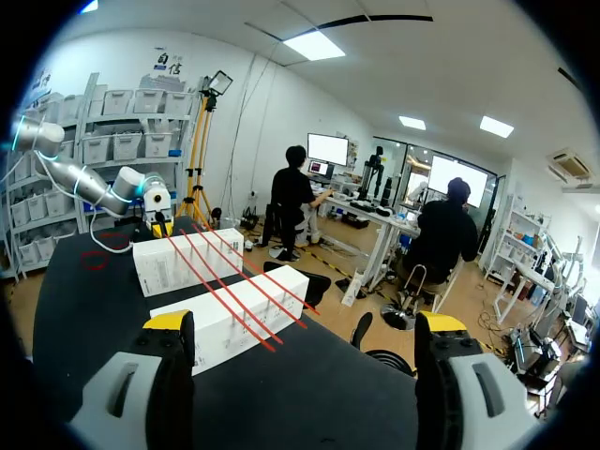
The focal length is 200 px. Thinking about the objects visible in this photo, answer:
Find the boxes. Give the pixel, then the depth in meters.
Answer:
(214, 325), 0.221 meters

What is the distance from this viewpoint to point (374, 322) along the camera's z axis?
1.46 meters

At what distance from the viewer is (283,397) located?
22.3 centimetres

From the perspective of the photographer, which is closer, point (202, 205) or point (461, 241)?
point (461, 241)

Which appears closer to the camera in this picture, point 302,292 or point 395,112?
point 302,292

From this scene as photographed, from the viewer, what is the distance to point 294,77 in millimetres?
2683

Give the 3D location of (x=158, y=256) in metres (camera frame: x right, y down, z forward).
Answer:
(-0.303, 0.056, 0.326)

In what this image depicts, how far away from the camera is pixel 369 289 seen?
187.1 centimetres

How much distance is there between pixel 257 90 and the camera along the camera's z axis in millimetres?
2340

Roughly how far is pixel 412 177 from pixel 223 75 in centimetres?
555.3

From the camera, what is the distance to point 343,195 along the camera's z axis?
1989 millimetres

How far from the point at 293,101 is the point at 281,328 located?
3529mm

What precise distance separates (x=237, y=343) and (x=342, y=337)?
123.1 cm

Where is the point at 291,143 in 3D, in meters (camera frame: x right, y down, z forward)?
(-0.247, -1.521, 3.284)

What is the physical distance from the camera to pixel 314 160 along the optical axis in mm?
2609

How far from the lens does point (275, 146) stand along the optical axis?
3.04m

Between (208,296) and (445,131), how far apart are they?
497.7 cm

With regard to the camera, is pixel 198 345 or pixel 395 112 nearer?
pixel 198 345
